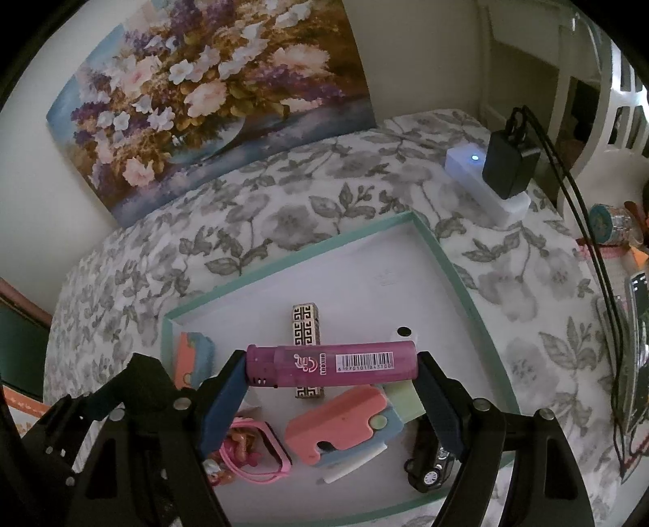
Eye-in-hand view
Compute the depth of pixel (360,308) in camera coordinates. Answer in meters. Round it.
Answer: 0.22 meters
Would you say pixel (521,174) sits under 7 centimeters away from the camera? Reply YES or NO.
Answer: NO
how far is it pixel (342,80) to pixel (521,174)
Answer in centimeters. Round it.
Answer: 28 centimeters
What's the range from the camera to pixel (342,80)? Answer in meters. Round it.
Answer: 0.28 meters
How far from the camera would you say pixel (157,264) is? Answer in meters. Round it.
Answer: 0.33 meters
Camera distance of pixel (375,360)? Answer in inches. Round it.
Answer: 4 inches
